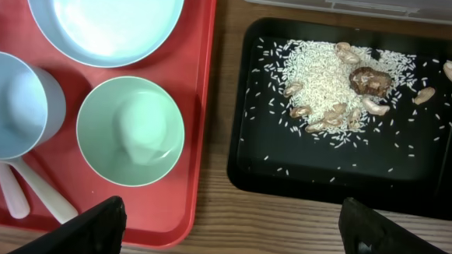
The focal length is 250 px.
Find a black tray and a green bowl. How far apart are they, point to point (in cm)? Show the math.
Black tray: pixel (430, 187), depth: about 30.1 cm
Green bowl: pixel (129, 120), depth: about 31.4 cm
Gap in the image plane: about 37.6 cm
Depth gap = 31.4 - 30.1 = 1.3 cm
Straight-line distance = sqrt(gap in the image plane^2 + depth gap^2) = sqrt(37.6^2 + 1.3^2) = 37.6 cm
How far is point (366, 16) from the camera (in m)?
0.289
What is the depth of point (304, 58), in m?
0.295
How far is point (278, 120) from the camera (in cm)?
30.4
